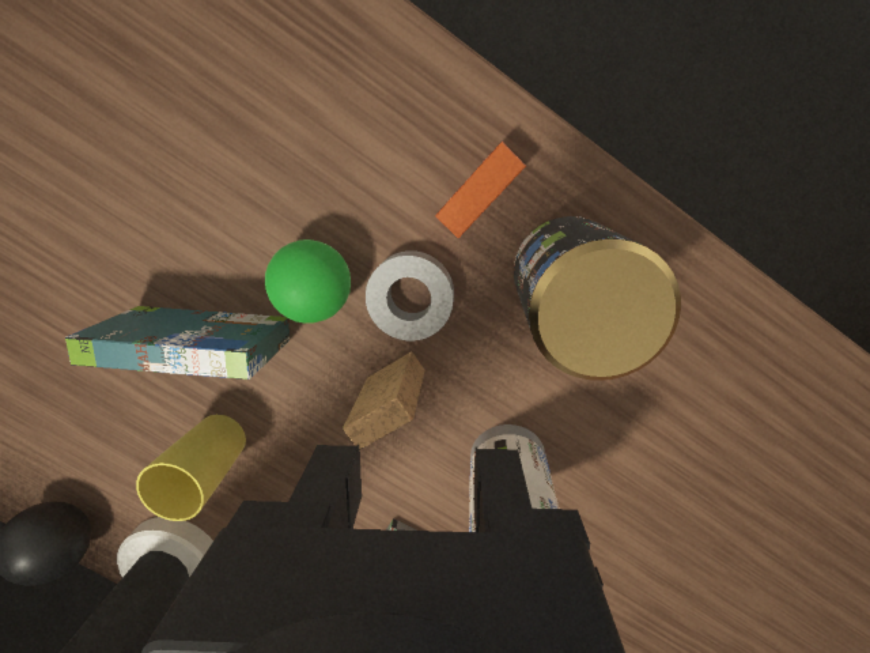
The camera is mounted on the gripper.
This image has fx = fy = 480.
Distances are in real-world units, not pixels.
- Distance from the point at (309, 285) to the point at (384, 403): 8.8 cm
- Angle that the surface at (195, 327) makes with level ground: 90°
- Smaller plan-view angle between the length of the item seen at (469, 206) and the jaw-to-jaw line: 48°
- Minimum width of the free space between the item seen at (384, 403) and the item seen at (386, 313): 1.6 cm
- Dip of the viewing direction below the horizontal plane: 71°
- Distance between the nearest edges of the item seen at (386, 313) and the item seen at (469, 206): 2.5 cm
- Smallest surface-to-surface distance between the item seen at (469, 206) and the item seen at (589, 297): 3.5 cm
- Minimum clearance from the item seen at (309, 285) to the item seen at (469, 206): 6.9 cm
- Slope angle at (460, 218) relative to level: 0°
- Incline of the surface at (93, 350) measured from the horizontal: 0°
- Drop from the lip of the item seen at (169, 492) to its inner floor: 6.8 cm
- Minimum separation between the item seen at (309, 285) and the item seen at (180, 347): 1.7 cm
